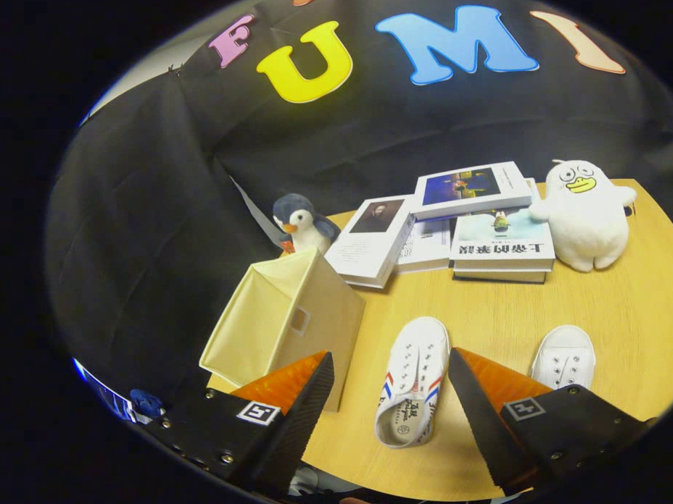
Q: I'd like the distance from the camera to the spot at pixel (465, 142).
[A] 88.9 cm
[B] 54.1 cm
A: B
Q: Is the spot at pixel (274, 311) or the spot at pixel (289, 329) the nearer one?
[A] the spot at pixel (274, 311)
[B] the spot at pixel (289, 329)
A: B
Q: Next: depth of the spot at pixel (217, 124) minus depth of the spot at pixel (536, 231).
[A] 190.2 cm
[B] 99.5 cm
[C] 52.1 cm
A: C
Q: how far the spot at pixel (274, 311) from the spot at pixel (376, 244)
[A] 277.5 cm
[B] 128.1 cm
[C] 27.3 cm
[D] 59.2 cm
A: C
